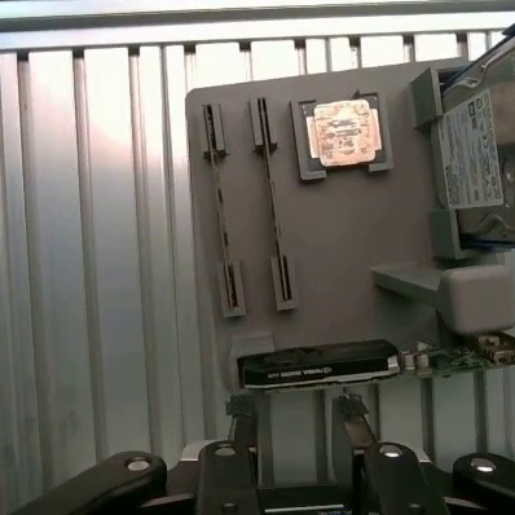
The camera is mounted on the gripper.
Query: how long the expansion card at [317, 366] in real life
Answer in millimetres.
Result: Taking its longest dimension, the expansion card at [317, 366] measures about 158 mm.
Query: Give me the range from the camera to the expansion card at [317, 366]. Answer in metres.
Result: From the lens, the expansion card at [317, 366] is about 0.288 m away.
